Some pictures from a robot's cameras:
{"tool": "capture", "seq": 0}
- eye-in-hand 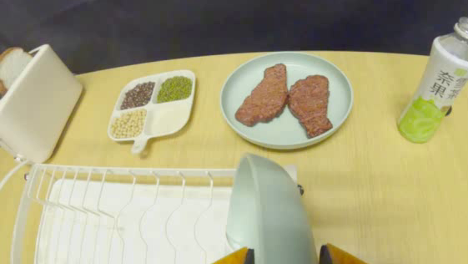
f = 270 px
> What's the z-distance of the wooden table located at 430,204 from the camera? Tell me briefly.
I'd say 10.5 in.
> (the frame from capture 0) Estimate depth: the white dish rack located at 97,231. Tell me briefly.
Looks like 13.3 in.
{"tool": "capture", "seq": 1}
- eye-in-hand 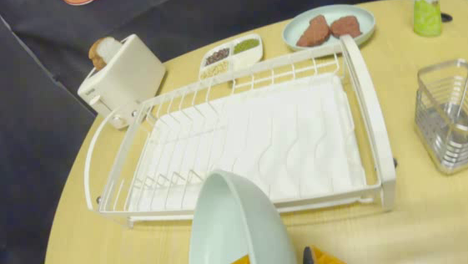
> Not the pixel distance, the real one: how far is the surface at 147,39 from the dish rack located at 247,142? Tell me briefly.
Around 25.6 in.
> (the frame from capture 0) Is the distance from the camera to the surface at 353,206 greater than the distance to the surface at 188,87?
No
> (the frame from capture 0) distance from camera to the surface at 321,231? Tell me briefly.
I'd say 11.4 in.
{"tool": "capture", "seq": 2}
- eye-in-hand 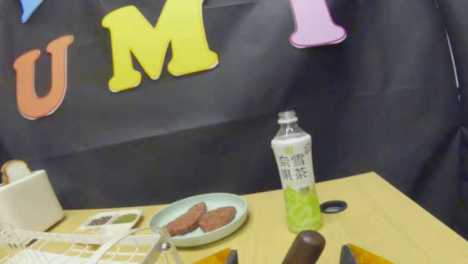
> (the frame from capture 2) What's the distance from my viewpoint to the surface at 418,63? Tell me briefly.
The depth is 25.3 in.
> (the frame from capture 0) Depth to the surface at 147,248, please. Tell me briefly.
12.1 in.
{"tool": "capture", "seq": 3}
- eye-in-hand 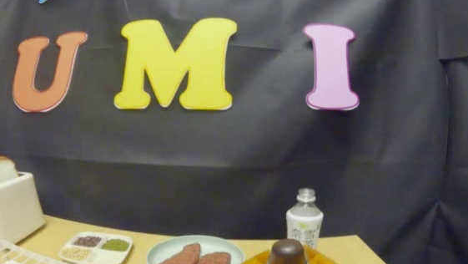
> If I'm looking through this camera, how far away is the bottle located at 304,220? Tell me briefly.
Its depth is about 14.8 in.
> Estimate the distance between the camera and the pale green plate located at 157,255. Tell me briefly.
Close to 20.1 in.
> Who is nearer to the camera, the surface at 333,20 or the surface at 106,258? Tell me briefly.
I'd say the surface at 106,258.
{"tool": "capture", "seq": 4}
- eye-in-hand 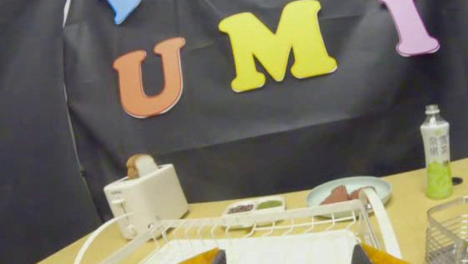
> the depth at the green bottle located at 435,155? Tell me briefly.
Estimated at 16.3 in.
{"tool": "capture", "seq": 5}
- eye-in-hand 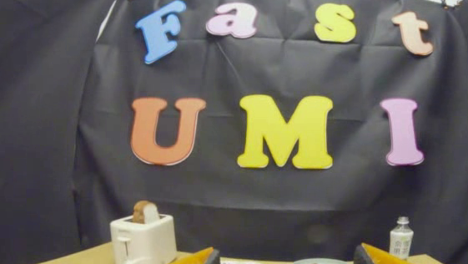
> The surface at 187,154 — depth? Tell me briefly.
That's 40.0 in.
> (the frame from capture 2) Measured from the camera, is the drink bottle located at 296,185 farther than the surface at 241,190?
No
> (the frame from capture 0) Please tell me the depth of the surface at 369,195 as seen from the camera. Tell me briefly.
Looks like 11.9 in.
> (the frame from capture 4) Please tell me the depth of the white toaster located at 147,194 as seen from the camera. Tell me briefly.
Approximately 23.1 in.
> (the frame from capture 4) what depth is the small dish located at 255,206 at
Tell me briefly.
26.8 in from the camera.
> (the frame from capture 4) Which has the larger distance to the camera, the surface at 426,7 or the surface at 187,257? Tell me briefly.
That's the surface at 426,7.
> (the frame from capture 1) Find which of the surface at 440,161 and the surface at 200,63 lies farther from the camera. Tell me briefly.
My answer is the surface at 200,63.
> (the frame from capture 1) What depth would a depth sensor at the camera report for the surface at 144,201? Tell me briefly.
About 17.2 in from the camera.
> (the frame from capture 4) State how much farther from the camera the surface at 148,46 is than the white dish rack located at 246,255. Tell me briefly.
Close to 21.3 in.
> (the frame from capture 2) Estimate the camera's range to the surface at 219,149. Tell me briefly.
29.4 in.
